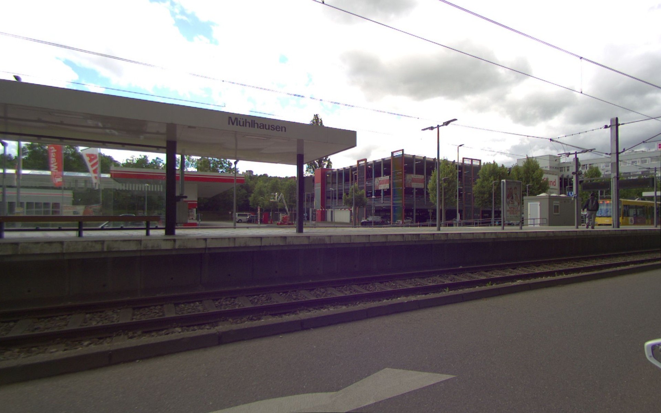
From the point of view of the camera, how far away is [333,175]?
76.6 m

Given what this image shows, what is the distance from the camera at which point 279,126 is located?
8383mm

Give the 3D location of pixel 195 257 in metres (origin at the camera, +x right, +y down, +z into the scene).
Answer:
(-3.12, 1.06, 7.67)

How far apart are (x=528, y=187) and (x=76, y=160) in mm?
84457

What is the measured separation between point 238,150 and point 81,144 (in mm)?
4332

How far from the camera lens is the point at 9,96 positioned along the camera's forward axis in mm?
5943

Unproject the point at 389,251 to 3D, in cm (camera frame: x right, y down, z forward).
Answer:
(174, 125, 1039)

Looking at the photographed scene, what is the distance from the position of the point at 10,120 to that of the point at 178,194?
3.57 meters

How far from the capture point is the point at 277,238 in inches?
311

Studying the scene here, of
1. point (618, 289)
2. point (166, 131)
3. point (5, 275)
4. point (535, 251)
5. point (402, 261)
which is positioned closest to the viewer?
point (5, 275)

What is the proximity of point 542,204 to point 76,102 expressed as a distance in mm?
31884

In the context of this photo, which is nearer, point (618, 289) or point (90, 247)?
point (90, 247)

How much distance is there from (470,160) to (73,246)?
6396 centimetres

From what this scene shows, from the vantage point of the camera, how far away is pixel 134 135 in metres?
8.46

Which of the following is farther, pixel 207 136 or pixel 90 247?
pixel 207 136

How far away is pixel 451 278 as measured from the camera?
9023mm

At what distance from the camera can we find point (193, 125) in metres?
7.48

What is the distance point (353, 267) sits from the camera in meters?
9.70

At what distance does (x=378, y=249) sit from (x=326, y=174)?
217 ft

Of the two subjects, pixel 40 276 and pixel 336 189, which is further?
pixel 336 189

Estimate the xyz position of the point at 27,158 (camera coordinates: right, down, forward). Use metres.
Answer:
(-59.65, -9.57, 66.12)

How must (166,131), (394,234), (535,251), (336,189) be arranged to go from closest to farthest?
(166,131) < (394,234) < (535,251) < (336,189)

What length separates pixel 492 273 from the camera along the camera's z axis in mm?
9674
